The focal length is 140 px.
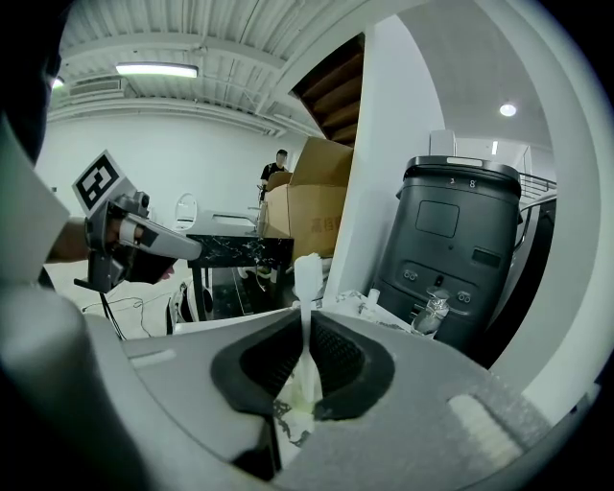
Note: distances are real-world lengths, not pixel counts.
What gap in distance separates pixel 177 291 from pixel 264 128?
10.287 ft

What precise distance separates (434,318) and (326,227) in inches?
28.77

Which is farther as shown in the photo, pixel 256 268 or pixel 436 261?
pixel 256 268

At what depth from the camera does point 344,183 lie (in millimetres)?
877

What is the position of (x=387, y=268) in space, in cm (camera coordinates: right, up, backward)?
(37.5, -12.5, -62.7)

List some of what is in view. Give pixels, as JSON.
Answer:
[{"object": "dark grey bin", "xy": [451, 241]}, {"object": "white toothbrush", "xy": [307, 288]}, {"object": "pale cup", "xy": [291, 403]}]

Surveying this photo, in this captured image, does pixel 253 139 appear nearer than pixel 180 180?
No

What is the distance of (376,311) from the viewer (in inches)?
13.14

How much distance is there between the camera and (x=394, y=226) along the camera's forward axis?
0.635m

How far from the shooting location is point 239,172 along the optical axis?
2537mm

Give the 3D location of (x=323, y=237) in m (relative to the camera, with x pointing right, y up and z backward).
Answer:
(0.100, 0.032, -0.876)

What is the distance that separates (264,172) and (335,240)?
90.72 inches

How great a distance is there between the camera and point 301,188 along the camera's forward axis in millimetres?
746

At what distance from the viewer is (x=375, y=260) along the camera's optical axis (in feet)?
2.997

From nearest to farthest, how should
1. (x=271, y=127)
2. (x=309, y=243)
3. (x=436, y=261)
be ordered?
(x=436, y=261)
(x=309, y=243)
(x=271, y=127)

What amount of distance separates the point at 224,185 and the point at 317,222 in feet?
8.258

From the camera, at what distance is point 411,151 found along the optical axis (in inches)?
33.91

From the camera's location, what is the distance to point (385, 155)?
2.258 ft
